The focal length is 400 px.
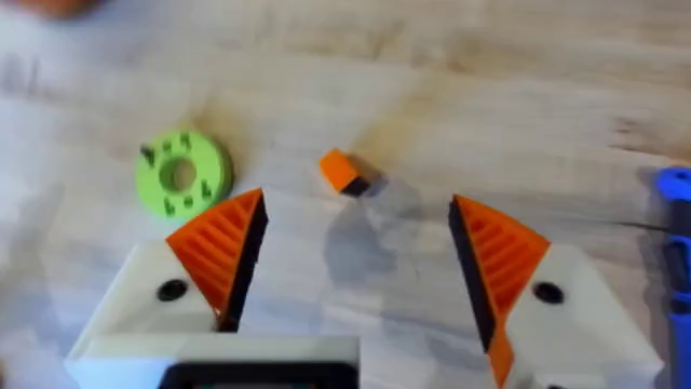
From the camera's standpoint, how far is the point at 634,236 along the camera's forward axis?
1.037 feet

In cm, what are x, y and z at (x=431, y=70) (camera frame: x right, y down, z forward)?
(7.3, -10.6, 35.4)

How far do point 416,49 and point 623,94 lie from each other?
0.176 metres

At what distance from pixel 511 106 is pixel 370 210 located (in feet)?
0.494

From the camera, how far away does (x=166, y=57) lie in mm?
397

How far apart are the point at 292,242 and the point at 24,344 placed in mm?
295

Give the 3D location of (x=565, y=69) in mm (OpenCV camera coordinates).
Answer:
(183, -101, 336)

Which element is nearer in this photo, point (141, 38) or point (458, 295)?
point (458, 295)

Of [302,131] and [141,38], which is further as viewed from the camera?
[141,38]

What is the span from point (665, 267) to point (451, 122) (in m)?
0.203

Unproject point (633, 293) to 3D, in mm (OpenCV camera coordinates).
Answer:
(225, 83, 313)

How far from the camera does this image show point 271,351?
0.116m

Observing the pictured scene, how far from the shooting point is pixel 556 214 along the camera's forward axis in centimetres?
32.6

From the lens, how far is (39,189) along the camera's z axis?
40.6 cm

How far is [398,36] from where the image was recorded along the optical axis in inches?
14.23

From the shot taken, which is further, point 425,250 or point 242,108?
point 242,108

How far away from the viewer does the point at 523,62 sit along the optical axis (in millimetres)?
342

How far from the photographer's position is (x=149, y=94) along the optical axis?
0.396 meters

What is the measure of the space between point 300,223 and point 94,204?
21.4 cm

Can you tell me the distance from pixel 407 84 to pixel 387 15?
6.9cm

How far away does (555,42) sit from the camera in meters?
0.339
